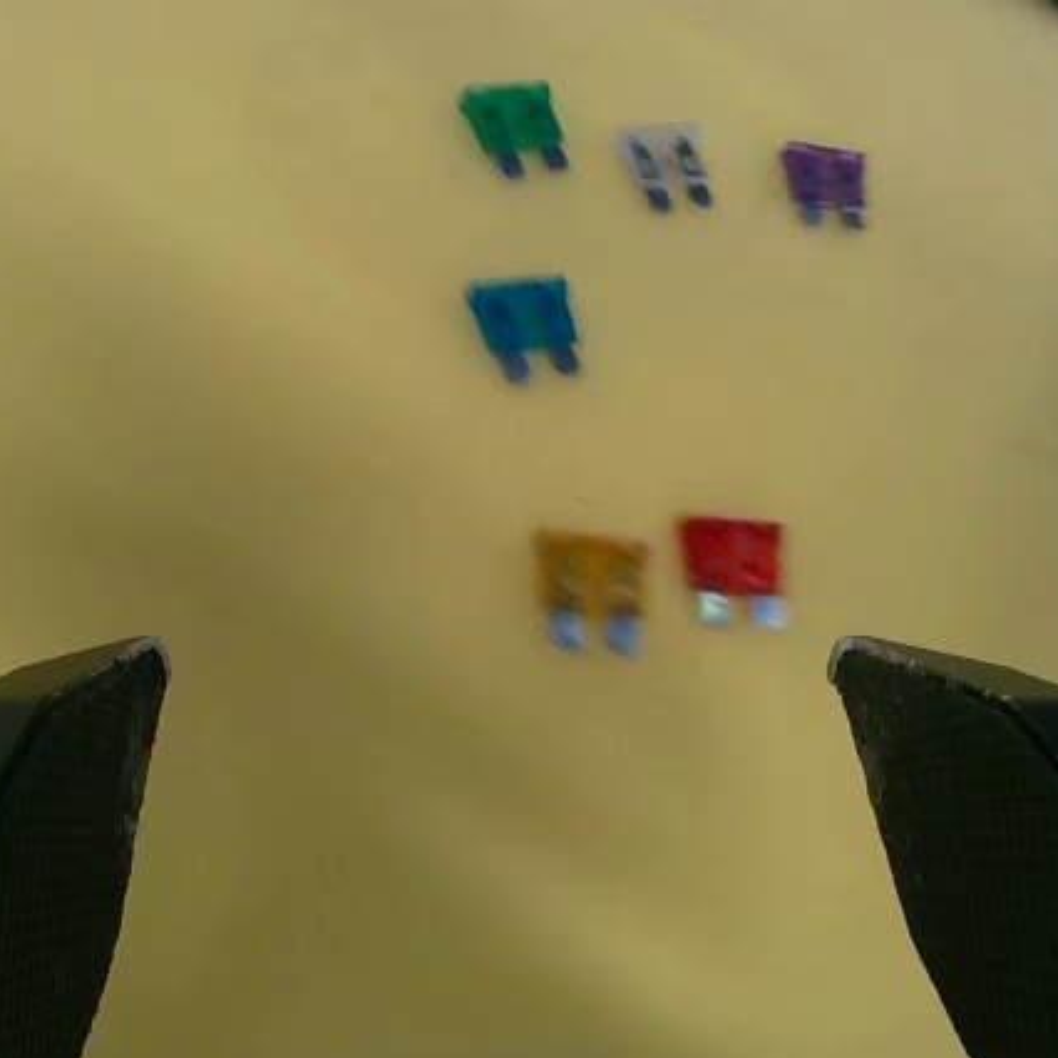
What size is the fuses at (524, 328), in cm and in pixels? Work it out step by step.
Physical size ≈ 1.8 cm
Opposite edges: (517, 281), (531, 374)
Apparent size = √((531 - 517)² + (374 - 281)²) = 94 px
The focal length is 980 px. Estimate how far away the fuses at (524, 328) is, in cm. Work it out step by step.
Depth = focal length × physical size / apparent size = 980 × 1.8 / 94 = 18.8 cm
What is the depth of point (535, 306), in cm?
17.4
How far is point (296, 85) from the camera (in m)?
0.187
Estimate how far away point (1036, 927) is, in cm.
7.1
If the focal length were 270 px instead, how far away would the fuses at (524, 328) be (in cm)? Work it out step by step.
Depth = focal length × physical size / apparent size = 270 × 1.8 / 94 = 5.2 cm
